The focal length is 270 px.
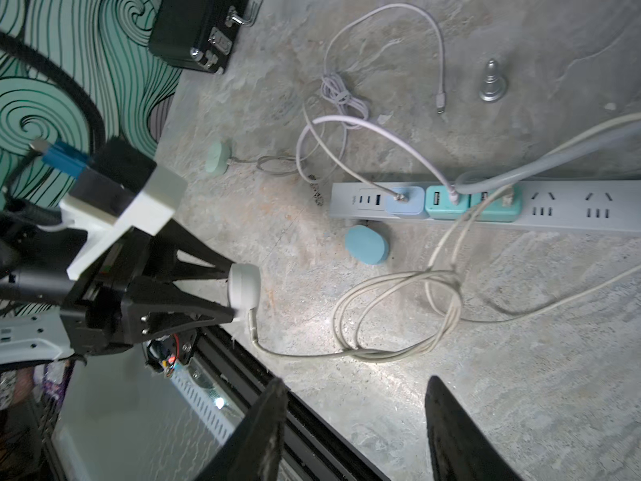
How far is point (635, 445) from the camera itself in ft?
0.69

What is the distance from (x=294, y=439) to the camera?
1.295ft

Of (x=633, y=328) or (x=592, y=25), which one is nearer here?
(x=633, y=328)

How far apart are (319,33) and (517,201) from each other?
16.55 inches

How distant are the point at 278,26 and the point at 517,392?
64.6cm

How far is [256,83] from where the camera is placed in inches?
20.92

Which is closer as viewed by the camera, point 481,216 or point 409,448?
point 481,216

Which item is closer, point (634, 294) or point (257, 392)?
point (634, 294)

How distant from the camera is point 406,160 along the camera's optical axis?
35.3cm

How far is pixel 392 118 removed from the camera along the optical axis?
0.37m

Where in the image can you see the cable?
[454,308]

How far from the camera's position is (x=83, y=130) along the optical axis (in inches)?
24.66

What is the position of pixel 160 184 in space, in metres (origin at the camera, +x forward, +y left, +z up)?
(0.167, 0.092, 0.030)

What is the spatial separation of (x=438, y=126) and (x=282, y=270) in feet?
0.99

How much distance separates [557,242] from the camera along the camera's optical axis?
0.839 ft

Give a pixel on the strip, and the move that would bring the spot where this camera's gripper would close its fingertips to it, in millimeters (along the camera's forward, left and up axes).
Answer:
[582,208], offset (129, -232, 78)

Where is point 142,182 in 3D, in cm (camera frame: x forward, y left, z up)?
(16.1, 9.8, 3.0)

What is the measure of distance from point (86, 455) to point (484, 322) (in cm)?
93.1

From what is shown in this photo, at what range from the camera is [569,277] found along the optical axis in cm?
24.8
